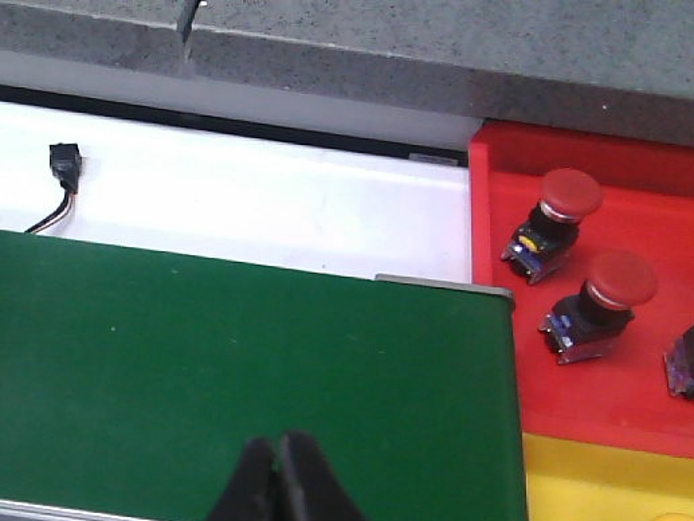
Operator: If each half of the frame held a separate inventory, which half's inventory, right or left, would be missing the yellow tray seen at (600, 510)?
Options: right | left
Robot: left
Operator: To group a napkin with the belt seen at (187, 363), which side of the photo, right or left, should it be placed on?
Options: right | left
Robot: left
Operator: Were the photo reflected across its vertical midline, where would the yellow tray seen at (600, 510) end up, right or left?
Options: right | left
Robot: left
